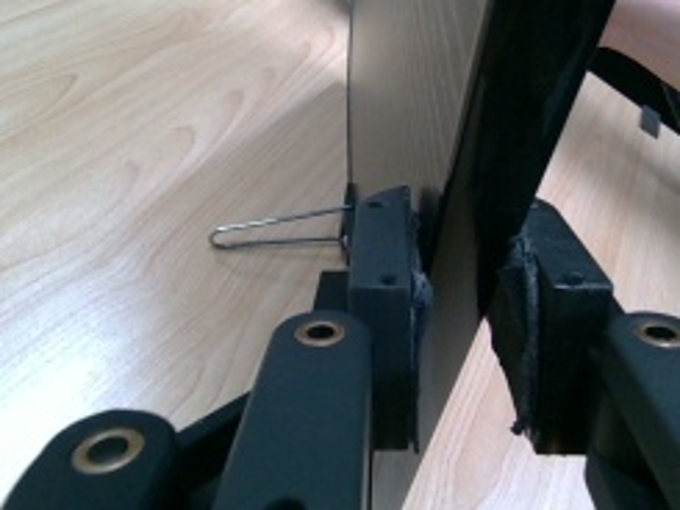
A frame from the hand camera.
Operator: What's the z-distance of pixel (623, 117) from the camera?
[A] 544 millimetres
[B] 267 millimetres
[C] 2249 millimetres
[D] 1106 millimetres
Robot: A
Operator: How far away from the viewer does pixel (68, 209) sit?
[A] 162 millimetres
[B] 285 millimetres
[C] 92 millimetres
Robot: B
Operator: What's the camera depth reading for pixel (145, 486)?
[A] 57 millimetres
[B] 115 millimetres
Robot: A
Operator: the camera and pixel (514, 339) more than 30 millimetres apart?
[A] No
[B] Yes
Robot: B
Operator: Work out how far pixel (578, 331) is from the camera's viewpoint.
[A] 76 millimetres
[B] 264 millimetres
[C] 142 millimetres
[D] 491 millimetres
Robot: A
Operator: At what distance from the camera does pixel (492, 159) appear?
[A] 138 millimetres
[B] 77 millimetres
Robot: B
